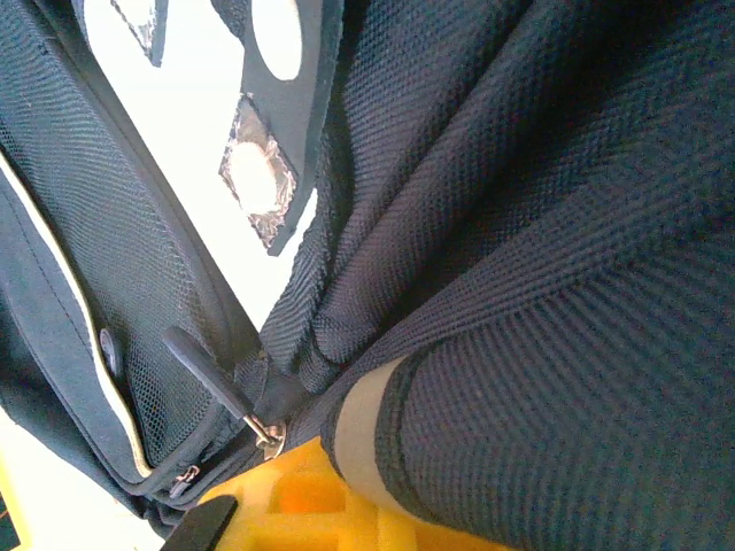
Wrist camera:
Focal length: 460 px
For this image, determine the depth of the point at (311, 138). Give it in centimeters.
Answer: about 9 centimetres
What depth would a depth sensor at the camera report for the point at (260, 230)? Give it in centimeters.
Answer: about 12 centimetres
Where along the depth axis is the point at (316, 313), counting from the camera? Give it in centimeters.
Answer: about 10 centimetres
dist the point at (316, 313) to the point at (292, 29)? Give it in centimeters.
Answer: about 6 centimetres
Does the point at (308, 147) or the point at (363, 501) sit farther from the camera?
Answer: the point at (308, 147)
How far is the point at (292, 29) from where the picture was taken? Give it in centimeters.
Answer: about 8 centimetres
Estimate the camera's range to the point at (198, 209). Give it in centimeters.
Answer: about 13 centimetres
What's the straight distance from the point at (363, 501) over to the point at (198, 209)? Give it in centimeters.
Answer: about 10 centimetres
